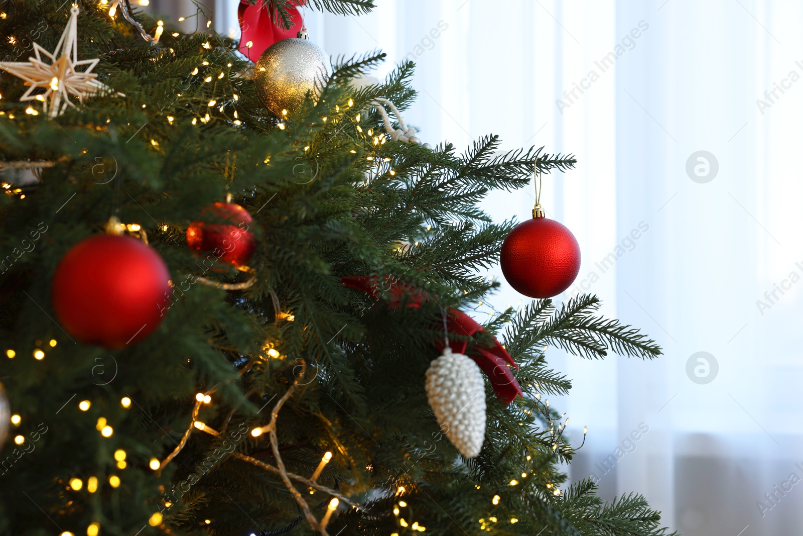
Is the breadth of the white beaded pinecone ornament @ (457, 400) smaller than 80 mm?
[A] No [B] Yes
[B]
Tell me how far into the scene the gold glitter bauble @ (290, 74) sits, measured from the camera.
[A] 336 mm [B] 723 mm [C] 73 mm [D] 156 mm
[B]
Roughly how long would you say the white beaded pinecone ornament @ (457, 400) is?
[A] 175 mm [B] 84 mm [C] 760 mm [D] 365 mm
[B]
